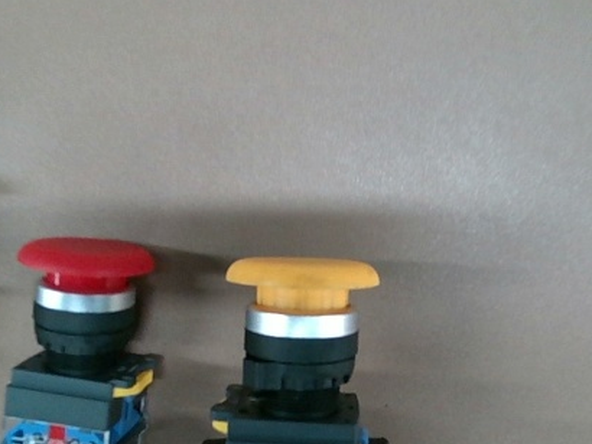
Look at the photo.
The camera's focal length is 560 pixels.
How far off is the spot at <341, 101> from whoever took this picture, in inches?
That's 7.4 in.
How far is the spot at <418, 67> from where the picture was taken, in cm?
It's roughly 18.5 cm from the lens.
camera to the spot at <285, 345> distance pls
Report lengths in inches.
Roughly 5.4 in.
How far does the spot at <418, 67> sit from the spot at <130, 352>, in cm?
Close to 13.8 cm.
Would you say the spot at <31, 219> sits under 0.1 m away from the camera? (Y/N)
N
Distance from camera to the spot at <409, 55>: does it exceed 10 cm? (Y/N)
Y
